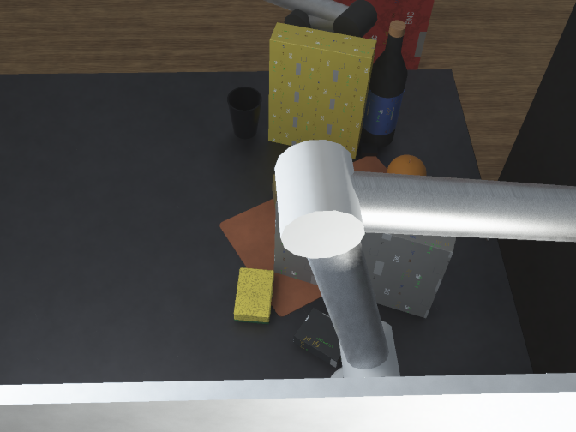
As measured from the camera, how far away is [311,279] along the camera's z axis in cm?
129.4

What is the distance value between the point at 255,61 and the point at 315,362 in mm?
1830

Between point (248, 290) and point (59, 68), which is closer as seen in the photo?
point (248, 290)

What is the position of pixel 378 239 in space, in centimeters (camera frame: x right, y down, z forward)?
(14.8, 3.9, 112.8)

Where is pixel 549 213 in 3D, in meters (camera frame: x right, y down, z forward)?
(0.281, -0.003, 0.748)

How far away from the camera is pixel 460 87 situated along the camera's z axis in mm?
2743

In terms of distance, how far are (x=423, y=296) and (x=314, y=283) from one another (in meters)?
0.207

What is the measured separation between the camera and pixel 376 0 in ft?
8.092

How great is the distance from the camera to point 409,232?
2.379ft

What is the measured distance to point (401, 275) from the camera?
1.187m

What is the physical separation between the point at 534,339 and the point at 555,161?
0.475 meters

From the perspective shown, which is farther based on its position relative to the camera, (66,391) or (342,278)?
(342,278)

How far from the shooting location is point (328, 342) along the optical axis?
3.956 ft

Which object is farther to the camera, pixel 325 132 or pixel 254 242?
pixel 325 132

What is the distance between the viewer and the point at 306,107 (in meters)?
1.412

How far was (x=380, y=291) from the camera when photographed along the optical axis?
1249 mm

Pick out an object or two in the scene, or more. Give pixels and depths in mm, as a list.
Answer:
- cup (244,119): 1463 mm
- bottle (386,90): 1383 mm
- box (319,337): 1211 mm
- sponge (254,296): 1252 mm

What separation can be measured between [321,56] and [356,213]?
0.698 metres
